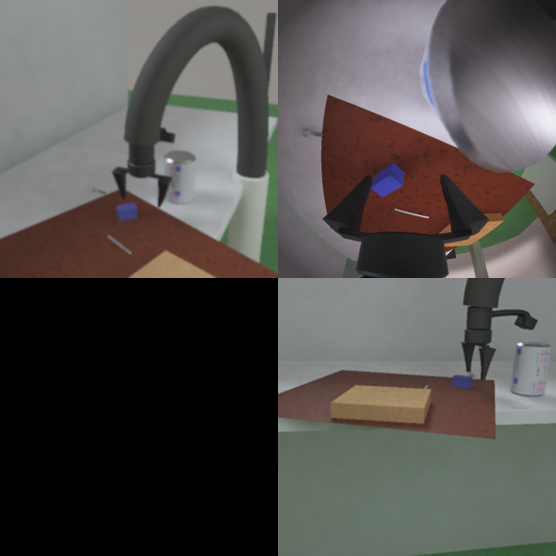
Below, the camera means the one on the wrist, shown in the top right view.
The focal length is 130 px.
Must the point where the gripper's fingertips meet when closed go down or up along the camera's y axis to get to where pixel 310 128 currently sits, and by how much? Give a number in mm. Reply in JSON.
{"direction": "up", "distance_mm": 60}

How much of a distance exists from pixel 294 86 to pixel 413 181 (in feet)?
0.770

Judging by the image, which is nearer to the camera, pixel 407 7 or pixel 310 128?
pixel 407 7

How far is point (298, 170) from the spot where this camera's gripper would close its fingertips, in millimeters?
239

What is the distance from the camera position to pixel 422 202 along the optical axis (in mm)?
202

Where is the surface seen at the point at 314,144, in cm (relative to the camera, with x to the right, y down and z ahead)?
(-15.9, 0.9, 15.4)

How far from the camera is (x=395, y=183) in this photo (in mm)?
148

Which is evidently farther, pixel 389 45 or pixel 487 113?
pixel 389 45

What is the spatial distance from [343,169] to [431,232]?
258mm

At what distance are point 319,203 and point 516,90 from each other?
1.234ft

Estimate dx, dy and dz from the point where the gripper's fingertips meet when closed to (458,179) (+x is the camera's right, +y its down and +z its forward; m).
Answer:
(0.076, 0.016, 0.043)

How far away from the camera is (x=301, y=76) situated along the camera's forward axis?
11.0 centimetres

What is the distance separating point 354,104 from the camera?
13.3 cm

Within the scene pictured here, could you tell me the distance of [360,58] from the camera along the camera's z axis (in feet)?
0.363

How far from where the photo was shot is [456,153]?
0.161 meters

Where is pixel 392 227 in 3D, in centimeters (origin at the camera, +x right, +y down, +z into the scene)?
(-5.6, 20.9, 24.6)

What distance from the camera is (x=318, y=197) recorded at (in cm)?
21.1

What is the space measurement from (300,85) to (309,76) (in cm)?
2.4

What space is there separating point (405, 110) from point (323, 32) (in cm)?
15.4

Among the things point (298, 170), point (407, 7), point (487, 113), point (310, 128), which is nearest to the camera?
point (487, 113)

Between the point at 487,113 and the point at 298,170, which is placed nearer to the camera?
the point at 487,113

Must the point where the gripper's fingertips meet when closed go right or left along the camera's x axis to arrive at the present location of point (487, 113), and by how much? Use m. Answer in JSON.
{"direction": "right", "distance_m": 0.031}

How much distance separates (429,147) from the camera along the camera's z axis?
15.7 cm

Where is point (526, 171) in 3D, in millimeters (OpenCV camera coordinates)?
(1548, 451, 1288)

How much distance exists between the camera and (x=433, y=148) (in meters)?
0.158

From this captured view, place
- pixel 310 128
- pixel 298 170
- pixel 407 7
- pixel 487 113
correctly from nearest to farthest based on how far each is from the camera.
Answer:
pixel 487 113, pixel 407 7, pixel 310 128, pixel 298 170

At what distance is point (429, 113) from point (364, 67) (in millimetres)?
90
